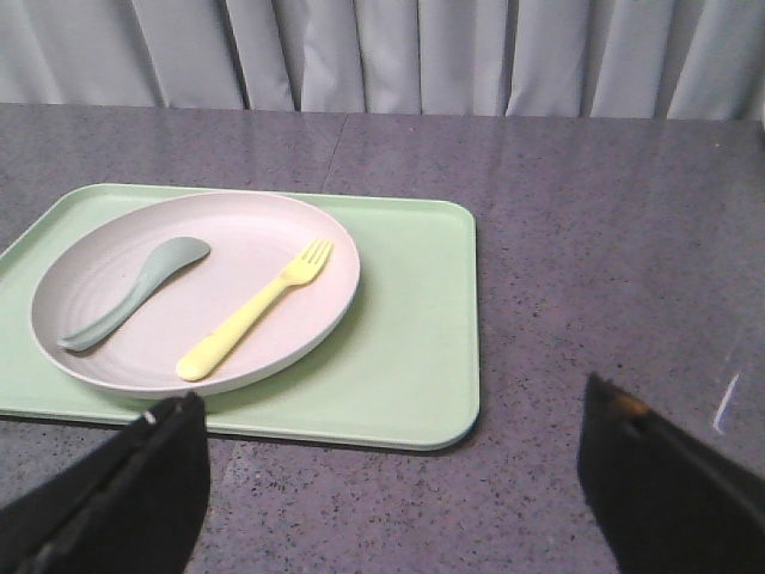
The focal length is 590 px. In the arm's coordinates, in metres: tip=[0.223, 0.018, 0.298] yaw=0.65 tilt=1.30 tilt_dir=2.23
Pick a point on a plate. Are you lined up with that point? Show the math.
Plate: pixel (254, 230)
Where the gripper would land if it went straight down: below the image
Error right in the image ≈ -0.119 m
Error up in the image ≈ 0.356 m
Image right, in the arm's axes = (cos(yaw), sin(yaw)) = (cos(0.65), sin(0.65)) = (0.796, 0.605)
Image up, in the arm's axes = (-sin(yaw), cos(yaw)) = (-0.605, 0.796)
Move = error right × image right + error up × image up = -0.119 × (0.796, 0.605) + 0.356 × (-0.605, 0.796) = (-0.310, 0.211) m
Target = tip + move = (0.223, 0.018) + (-0.310, 0.211) = (-0.087, 0.229) m
Length of the move = √((-0.310)² + 0.211²) = 0.375 m
Lined up (within 0.02 m)? 0.375 ≥ 0.02, so no
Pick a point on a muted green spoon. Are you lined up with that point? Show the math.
Muted green spoon: pixel (171, 256)
Where the gripper would land if it went straight down: below the image
Error right in the image ≈ -0.174 m
Error up in the image ≈ 0.307 m
Image right, in the arm's axes = (cos(yaw), sin(yaw)) = (cos(0.65), sin(0.65)) = (0.796, 0.605)
Image up, in the arm's axes = (-sin(yaw), cos(yaw)) = (-0.605, 0.796)
Move = error right × image right + error up × image up = -0.174 × (0.796, 0.605) + 0.307 × (-0.605, 0.796) = (-0.324, 0.139) m
Target = tip + move = (0.223, 0.018) + (-0.324, 0.139) = (-0.101, 0.157) m
Length of the move = √((-0.324)² + 0.139²) = 0.353 m
Lined up (within 0.02 m)? 0.353 ≥ 0.02, so no
